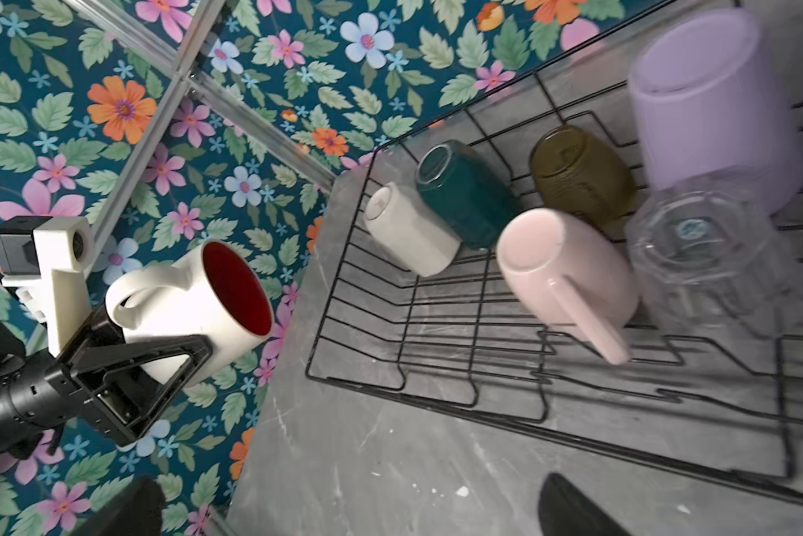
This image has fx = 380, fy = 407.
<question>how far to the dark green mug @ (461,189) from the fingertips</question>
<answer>Around 34.8 centimetres.</answer>
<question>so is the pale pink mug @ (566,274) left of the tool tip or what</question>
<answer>Nope.</answer>
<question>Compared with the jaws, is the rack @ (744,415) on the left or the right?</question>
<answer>Right.</answer>
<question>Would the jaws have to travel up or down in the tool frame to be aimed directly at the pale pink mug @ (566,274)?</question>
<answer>Down.</answer>
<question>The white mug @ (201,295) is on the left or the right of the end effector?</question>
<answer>Left.</answer>
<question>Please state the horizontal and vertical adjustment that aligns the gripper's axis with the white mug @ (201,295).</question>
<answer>Left 9.5 centimetres, down 4.0 centimetres.</answer>
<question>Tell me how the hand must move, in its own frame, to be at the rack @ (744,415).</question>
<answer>Right 27.4 centimetres, down 11.0 centimetres, forward 12.6 centimetres.</answer>
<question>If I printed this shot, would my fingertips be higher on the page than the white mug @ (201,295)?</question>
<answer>Nope.</answer>
